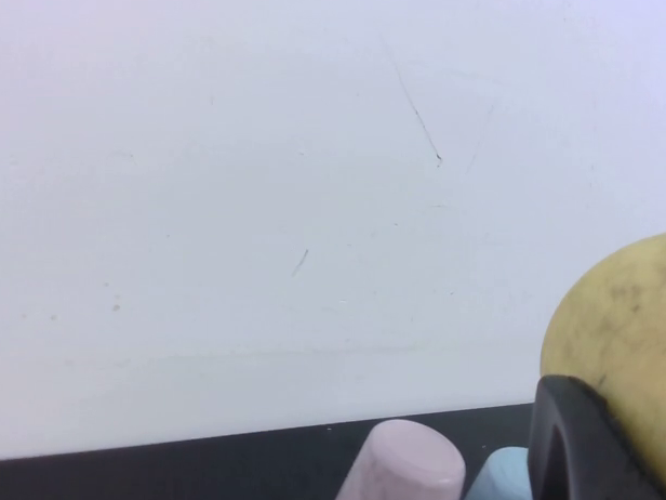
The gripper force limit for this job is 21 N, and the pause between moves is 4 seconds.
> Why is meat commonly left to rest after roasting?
Resting allows the juices to redistribute, so the meat remains moist when it is carved.
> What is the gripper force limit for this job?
21 N
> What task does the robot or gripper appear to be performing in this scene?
It appears to be approaching or handling pastel-coloured, cup-like objects on a dark surface.
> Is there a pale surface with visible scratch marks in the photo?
Yes, the pale surface in the background has several visible scratch marks.
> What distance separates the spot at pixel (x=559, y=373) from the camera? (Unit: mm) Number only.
114
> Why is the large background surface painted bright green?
It is not green; it is whitish.
